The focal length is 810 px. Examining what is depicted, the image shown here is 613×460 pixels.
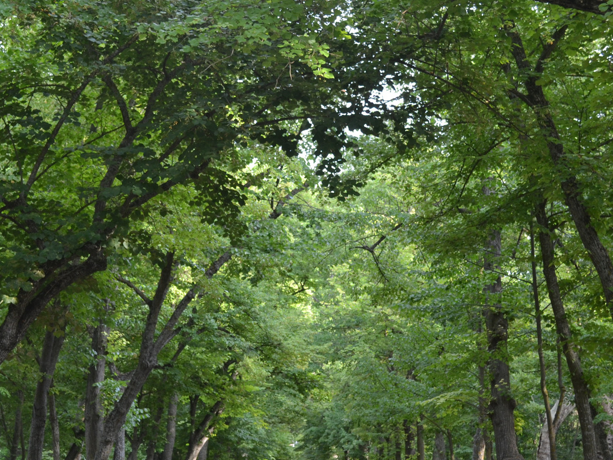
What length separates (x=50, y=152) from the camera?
13.1 meters

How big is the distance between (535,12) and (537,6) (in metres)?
0.23

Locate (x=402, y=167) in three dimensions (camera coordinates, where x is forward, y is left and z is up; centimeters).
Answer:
(1928, -226, 146)

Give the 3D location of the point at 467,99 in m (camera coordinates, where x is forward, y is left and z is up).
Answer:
(10.24, -2.00, 1.61)

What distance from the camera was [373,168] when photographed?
1297cm

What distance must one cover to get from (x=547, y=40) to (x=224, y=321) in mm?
15612

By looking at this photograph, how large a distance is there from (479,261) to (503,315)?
159 centimetres

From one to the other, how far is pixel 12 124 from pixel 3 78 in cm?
67

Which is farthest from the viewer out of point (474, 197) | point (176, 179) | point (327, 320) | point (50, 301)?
point (327, 320)

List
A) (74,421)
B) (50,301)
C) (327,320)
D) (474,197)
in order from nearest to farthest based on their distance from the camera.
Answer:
(50,301) < (474,197) < (74,421) < (327,320)

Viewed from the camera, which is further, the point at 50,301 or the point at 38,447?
the point at 38,447

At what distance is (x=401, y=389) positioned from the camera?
27412mm

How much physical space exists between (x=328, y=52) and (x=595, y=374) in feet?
28.8

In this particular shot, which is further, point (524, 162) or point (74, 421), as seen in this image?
point (74, 421)

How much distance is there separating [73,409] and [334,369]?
1503 centimetres

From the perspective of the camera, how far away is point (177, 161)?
11.7 m

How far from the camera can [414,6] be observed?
935 centimetres

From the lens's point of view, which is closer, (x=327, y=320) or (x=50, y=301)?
(x=50, y=301)

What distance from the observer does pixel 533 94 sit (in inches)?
503

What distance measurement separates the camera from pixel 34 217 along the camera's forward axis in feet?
35.4

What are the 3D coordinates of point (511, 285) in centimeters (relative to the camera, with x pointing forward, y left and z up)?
(1907, -474, -128)

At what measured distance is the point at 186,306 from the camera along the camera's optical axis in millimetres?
21014

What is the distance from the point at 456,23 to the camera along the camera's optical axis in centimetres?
985
